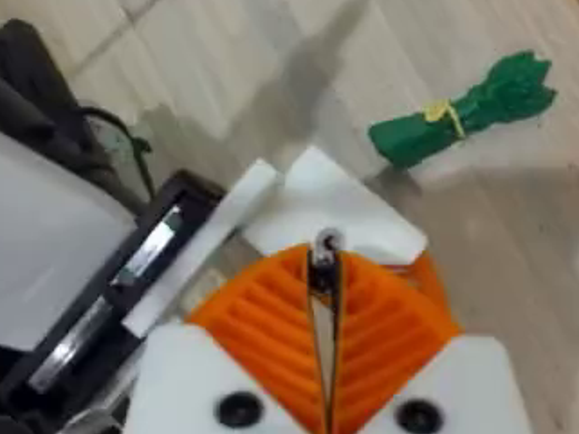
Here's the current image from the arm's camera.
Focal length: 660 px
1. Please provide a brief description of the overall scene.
A gripper with ribbed orange fingers and white mounts is seen above a pale surface. A green bundle fastened with a yellow tie lies on the surface, and black and white equipment is visible on the left.
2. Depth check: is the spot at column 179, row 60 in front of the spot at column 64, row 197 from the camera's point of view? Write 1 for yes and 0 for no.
0
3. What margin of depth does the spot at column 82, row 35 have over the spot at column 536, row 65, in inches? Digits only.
4.0
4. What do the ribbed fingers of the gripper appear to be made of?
Plastic or a rubber-like material
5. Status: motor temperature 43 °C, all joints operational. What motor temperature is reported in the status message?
43 °C
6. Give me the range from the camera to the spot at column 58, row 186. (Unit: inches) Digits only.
7.2
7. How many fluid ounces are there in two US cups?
There are 16 US fluid ounces in two US cups.
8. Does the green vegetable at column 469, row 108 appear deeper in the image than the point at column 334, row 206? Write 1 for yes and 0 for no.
1
